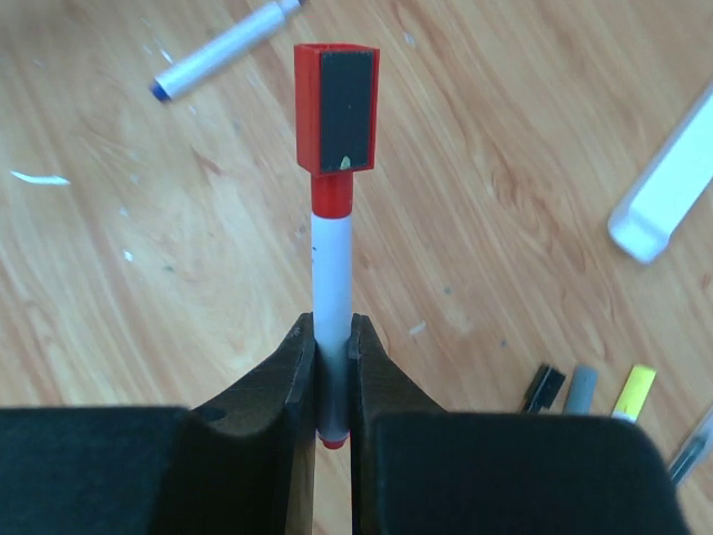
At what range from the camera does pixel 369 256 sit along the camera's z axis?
288 millimetres

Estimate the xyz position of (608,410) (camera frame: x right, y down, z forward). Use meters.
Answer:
(0.151, 0.085, 0.285)

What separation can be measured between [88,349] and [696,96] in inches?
16.02

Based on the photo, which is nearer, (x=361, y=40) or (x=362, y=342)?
(x=362, y=342)

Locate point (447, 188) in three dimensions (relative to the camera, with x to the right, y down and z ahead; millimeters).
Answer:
(56, -48, 293)

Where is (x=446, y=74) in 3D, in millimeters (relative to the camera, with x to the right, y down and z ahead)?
(56, -121, 299)

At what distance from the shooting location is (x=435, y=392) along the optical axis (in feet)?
0.926

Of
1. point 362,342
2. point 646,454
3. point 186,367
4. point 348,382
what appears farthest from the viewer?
point 186,367

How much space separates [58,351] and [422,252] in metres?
0.221

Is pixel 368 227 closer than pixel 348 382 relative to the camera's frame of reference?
No

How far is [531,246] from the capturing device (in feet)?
0.957

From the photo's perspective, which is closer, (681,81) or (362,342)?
(362,342)

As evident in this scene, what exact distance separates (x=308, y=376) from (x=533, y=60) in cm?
28.4

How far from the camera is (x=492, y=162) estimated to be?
0.295 m

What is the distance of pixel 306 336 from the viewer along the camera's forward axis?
0.396 ft

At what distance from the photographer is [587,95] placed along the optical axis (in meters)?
0.301

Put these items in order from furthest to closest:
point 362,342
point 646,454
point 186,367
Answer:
point 186,367, point 362,342, point 646,454

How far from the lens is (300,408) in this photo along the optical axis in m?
0.081

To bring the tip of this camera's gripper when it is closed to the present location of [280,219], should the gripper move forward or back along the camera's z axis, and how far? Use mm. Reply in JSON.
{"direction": "forward", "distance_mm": 139}

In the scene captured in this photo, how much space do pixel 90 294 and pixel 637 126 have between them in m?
0.351

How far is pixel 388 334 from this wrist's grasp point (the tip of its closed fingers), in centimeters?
13.9

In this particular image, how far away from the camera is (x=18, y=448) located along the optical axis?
0.032 meters

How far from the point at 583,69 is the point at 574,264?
125 millimetres

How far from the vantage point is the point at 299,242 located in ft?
0.943

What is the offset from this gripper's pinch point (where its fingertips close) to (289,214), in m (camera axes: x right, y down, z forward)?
(-0.035, -0.050, 0.139)

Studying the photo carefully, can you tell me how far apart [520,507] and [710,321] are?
1.096 ft

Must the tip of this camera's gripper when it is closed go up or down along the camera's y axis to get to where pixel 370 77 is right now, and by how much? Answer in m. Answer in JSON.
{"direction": "up", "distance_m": 0.055}
